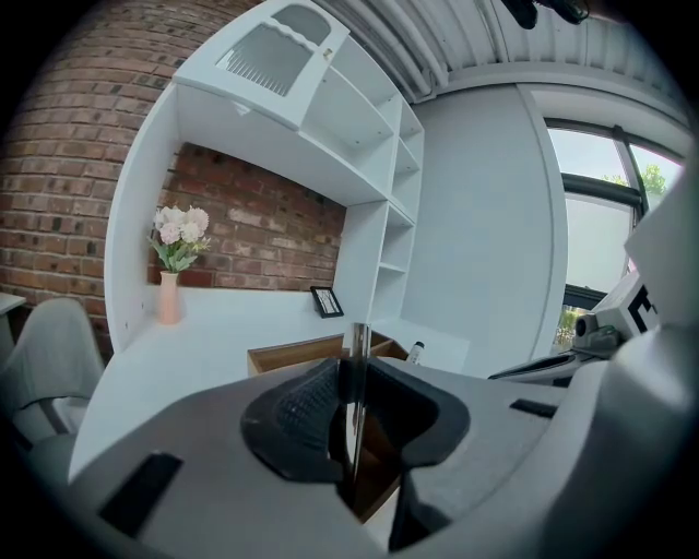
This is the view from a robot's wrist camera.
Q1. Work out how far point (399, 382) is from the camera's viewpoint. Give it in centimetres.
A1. The camera is separated from point (399, 382) by 7.0cm.

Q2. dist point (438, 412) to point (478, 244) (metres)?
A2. The distance from point (438, 412) to point (478, 244) is 0.924m.

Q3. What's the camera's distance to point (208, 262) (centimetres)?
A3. From where the picture was taken, point (208, 262) is about 45.8cm away.

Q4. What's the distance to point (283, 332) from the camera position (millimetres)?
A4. From the viewpoint of this photo, point (283, 332) is 447mm away.

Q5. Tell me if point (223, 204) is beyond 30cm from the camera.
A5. Yep

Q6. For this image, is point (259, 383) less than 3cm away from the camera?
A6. Nope

